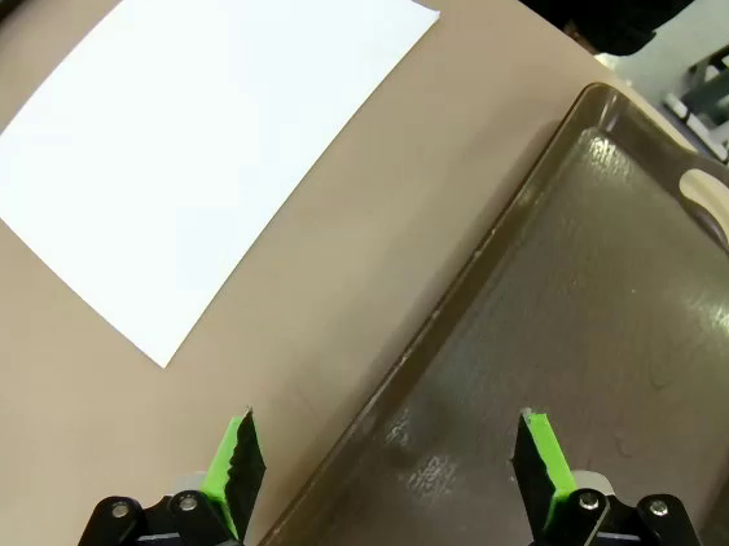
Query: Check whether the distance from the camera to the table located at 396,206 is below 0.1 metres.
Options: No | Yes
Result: No
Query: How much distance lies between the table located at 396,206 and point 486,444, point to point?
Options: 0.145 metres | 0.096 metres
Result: 0.145 metres
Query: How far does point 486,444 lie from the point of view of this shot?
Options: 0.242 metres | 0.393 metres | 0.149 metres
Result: 0.242 metres
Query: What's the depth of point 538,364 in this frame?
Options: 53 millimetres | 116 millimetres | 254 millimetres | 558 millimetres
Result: 254 millimetres
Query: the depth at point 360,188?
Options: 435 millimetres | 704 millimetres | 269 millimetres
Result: 269 millimetres
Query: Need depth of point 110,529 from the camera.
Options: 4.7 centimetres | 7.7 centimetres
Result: 7.7 centimetres
